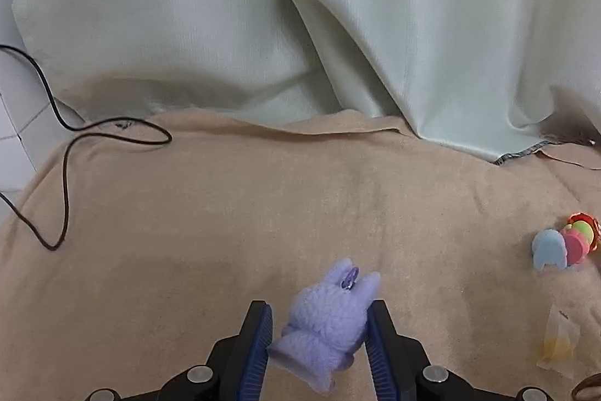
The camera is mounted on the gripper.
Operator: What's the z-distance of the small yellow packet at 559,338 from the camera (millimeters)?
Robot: The camera is separated from the small yellow packet at 559,338 by 178 mm.
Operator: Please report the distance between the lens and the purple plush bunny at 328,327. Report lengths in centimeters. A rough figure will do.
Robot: The purple plush bunny at 328,327 is at a depth of 10 cm.
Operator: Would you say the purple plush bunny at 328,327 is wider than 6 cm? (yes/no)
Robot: no
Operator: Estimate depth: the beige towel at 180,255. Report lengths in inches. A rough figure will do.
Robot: The camera is separated from the beige towel at 180,255 by 9 in.
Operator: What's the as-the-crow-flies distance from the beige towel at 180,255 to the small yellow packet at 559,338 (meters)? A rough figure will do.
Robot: Going straight from the beige towel at 180,255 to the small yellow packet at 559,338 covers 0.28 m.
